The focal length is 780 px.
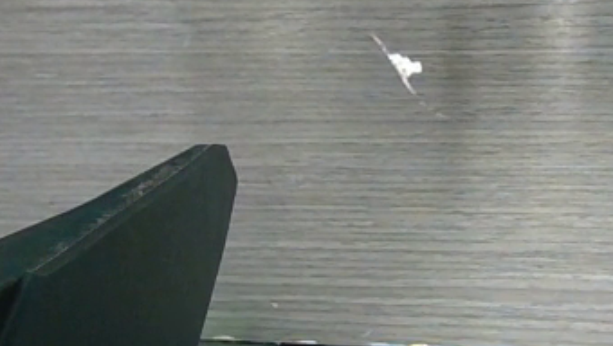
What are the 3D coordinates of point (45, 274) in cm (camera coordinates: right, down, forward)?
(-2.8, 1.1, 9.5)

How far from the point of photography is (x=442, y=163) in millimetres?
257

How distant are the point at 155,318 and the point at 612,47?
171 mm

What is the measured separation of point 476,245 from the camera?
0.861 feet

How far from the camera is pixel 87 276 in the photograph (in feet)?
0.34

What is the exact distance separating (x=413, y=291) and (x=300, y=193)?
0.168 ft

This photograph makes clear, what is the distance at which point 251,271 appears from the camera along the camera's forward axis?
0.934ft

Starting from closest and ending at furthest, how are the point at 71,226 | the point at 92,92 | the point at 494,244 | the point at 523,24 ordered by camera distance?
the point at 71,226
the point at 523,24
the point at 494,244
the point at 92,92

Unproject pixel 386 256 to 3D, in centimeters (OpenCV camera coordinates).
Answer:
(2.8, 2.8, 27.1)

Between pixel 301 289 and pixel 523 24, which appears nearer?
pixel 523 24

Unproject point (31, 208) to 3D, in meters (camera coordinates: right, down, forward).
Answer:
(-0.093, 0.011, 0.298)

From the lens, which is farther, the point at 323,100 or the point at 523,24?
the point at 323,100

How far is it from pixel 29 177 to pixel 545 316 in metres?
0.18

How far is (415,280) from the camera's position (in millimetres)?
271

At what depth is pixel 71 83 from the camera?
0.28 m

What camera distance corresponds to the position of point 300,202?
27.3 centimetres

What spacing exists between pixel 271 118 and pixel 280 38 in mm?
27

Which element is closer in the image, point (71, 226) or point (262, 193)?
point (71, 226)

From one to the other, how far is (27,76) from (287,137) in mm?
91

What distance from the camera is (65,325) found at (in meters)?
0.10

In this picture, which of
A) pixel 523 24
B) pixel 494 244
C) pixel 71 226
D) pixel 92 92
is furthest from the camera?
pixel 92 92

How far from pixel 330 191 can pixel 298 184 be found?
0.037 feet

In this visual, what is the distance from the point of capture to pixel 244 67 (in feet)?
0.87
